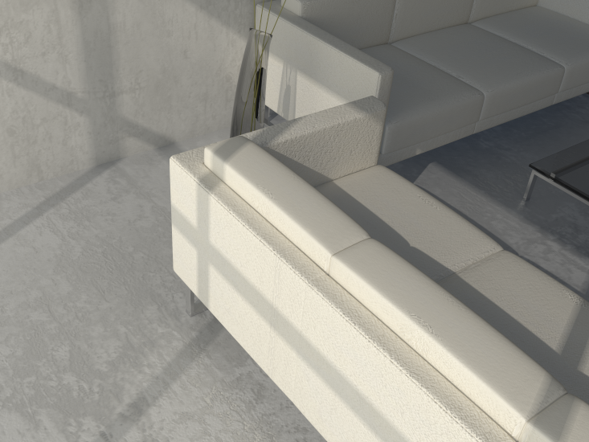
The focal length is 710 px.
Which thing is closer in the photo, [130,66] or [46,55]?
[46,55]

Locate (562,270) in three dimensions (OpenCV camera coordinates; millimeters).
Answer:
(1018, 188, 2728)

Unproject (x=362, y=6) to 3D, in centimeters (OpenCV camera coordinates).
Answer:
(30, -96, 321)

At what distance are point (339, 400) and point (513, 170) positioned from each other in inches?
76.3

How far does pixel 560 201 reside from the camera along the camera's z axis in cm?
312

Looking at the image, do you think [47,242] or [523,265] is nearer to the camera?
[523,265]

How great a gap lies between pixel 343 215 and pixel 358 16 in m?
1.72

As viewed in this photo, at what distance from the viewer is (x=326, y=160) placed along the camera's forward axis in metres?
2.37

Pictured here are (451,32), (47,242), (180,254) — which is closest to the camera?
(180,254)

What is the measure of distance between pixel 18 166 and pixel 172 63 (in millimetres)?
771

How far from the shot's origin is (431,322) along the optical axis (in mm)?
1490

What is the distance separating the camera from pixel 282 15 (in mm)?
3016

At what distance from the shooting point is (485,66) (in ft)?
10.8

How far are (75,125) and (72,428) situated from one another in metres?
1.38

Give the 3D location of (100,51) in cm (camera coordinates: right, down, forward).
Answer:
(-77, -67, 280)

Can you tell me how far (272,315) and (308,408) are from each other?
261mm

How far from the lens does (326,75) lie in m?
2.87

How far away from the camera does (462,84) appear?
3110 mm

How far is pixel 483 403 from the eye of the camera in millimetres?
1388

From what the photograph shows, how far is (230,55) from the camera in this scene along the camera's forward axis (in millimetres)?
3210

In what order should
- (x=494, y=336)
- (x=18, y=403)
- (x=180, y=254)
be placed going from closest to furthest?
(x=494, y=336) < (x=18, y=403) < (x=180, y=254)

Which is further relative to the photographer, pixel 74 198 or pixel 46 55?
pixel 74 198

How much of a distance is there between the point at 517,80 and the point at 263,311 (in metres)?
1.90
